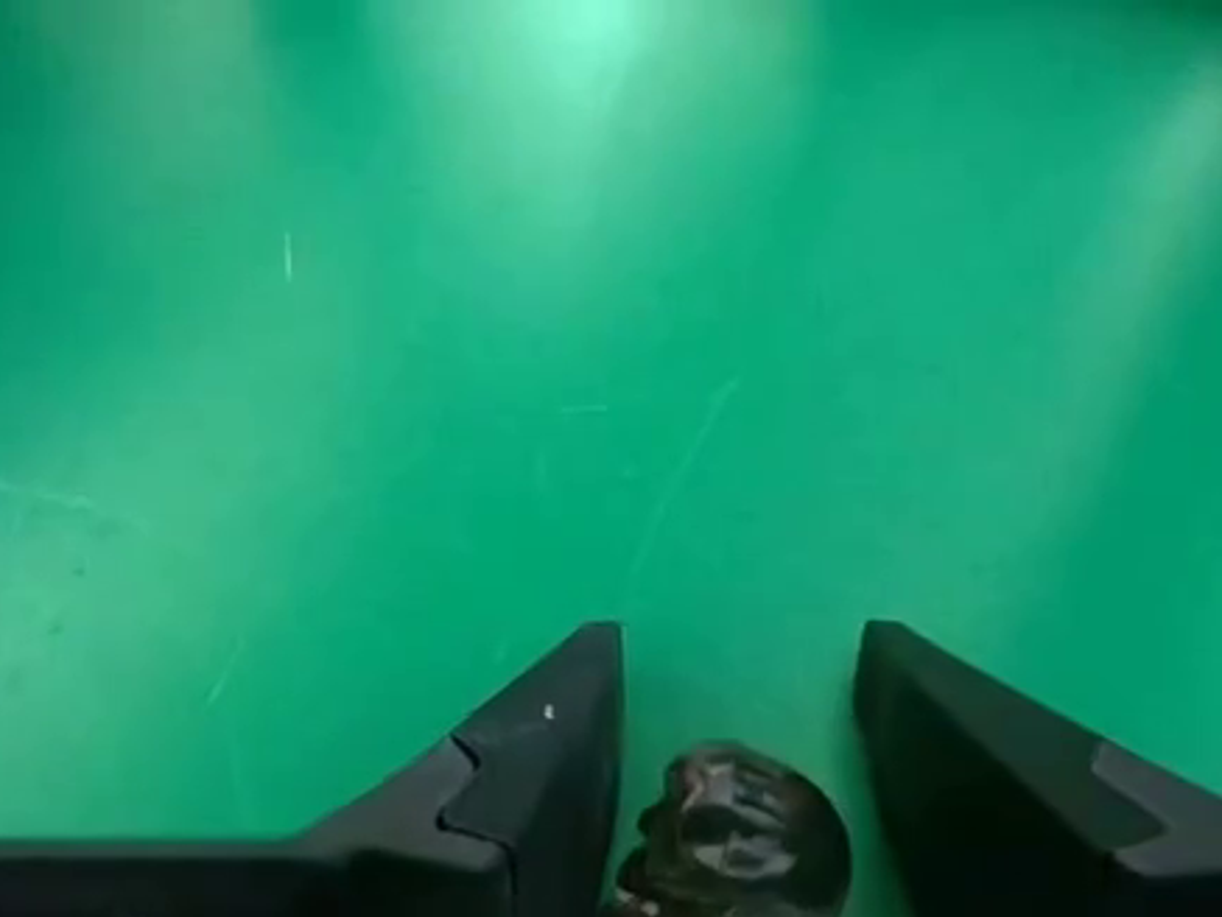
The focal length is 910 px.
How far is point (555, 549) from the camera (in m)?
0.120
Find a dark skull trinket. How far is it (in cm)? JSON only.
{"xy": [731, 856], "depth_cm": 8.6}
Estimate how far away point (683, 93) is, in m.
0.180
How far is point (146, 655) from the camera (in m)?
0.112
